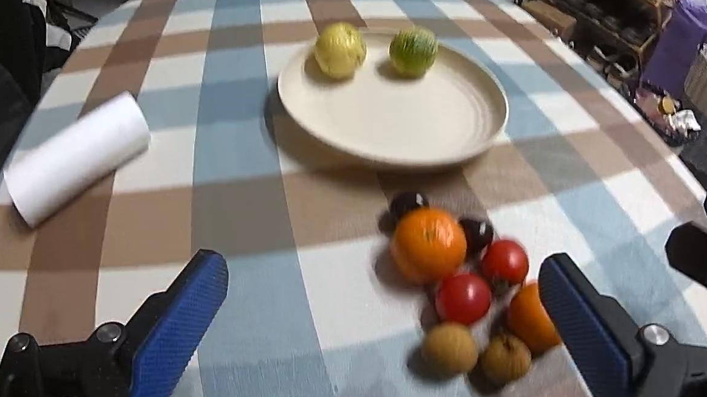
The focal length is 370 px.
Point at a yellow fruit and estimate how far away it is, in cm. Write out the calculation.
Position in the image: (339, 50)
Edges: (321, 73), (357, 29)
Span in the image = sqrt((357 - 321)^2 + (73 - 29)^2) = 57 px
Actual span ≈ 5.3 cm
Distance from the camera = focal length * actual span / span in the image = 370 * 5.3 / 57 = 34.4 cm
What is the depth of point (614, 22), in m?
1.338
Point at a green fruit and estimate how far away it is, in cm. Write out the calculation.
Position in the image: (414, 51)
Edges: (413, 27), (413, 79)
Span in the image = 79 - 27 = 52 px
Actual span ≈ 5.1 cm
Distance from the camera = focal length * actual span / span in the image = 370 * 5.1 / 52 = 36.3 cm
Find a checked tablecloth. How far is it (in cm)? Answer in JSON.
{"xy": [247, 103], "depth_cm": 31.4}
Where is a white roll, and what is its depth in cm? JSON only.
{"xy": [79, 158], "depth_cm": 20.0}
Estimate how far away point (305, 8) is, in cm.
48.2
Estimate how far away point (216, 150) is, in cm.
26.8
